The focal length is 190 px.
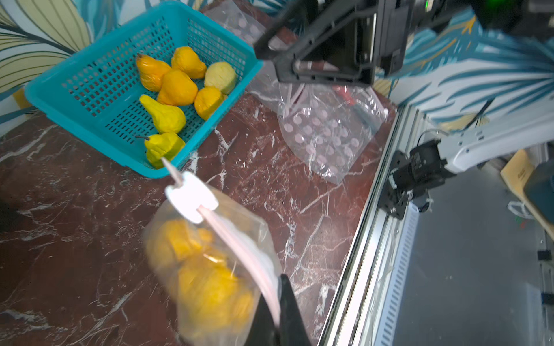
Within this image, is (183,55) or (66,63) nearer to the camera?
(66,63)

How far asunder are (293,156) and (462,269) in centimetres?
51.1

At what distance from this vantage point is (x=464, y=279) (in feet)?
1.598

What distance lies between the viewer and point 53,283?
1.020 ft

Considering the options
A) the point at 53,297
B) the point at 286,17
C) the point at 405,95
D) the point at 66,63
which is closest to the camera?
the point at 286,17

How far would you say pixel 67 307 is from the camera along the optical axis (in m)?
0.305

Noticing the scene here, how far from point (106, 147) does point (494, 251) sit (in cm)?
93.6

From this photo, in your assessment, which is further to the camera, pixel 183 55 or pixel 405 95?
pixel 405 95

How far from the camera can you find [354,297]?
0.415 meters

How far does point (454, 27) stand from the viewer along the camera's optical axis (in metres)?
0.500

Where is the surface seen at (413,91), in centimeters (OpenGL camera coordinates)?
(46.5, 25.6, -65.7)

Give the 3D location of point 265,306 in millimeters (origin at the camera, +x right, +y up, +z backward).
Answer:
(-4, -47, -73)

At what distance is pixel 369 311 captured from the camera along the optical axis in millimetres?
410

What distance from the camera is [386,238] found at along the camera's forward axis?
1.574ft

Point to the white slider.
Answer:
(192,198)

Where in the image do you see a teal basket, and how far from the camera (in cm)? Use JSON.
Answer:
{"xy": [90, 60], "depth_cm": 35.7}

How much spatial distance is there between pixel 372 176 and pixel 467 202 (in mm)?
319

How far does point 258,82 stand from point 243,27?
203 millimetres

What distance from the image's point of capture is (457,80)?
579mm
